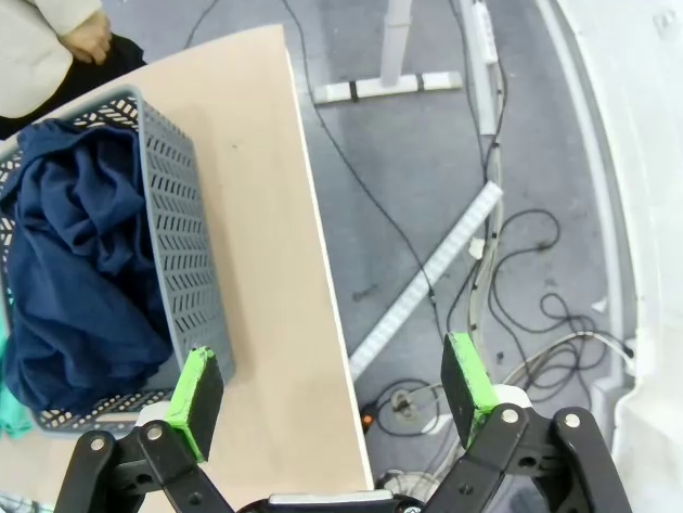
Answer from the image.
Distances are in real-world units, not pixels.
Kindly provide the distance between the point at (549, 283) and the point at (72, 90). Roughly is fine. Roughly 147 centimetres.
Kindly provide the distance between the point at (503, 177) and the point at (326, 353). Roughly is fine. Roughly 109 centimetres.
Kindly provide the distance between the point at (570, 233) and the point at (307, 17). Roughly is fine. Roughly 123 centimetres.
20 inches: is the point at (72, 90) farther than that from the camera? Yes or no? Yes.
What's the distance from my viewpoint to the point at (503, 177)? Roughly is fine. Roughly 125 centimetres.
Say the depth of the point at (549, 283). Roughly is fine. Roughly 124 centimetres.
